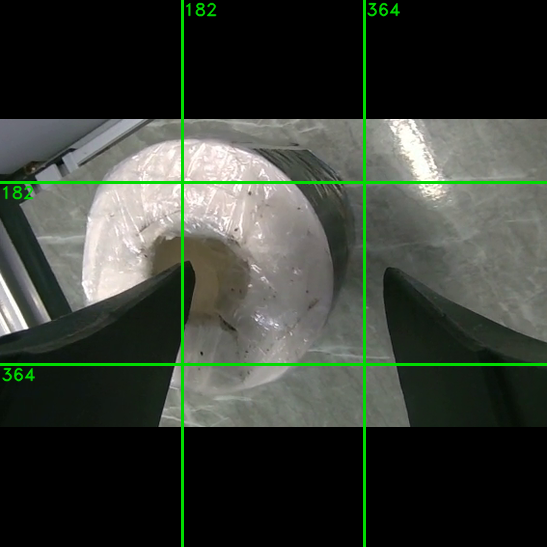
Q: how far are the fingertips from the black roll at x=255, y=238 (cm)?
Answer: 2.7
